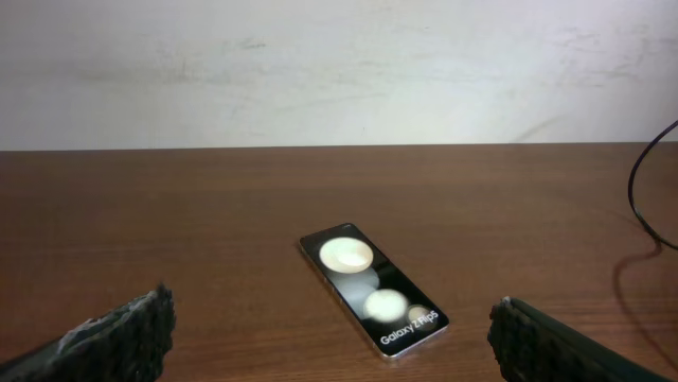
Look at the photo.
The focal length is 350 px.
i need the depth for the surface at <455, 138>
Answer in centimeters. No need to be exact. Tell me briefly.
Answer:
The surface at <455, 138> appears at a camera distance of 65 cm.
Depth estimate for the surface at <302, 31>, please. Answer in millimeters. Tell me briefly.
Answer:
Looking through the camera, the surface at <302, 31> is about 526 mm away.
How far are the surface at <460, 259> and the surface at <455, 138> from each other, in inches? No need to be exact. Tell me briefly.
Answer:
From the surface at <460, 259> to the surface at <455, 138> it is 13 in.
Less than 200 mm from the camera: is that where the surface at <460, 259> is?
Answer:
Nope
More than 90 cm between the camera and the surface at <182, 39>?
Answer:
Nope
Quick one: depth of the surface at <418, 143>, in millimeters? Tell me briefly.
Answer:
The surface at <418, 143> sits 648 mm from the camera.
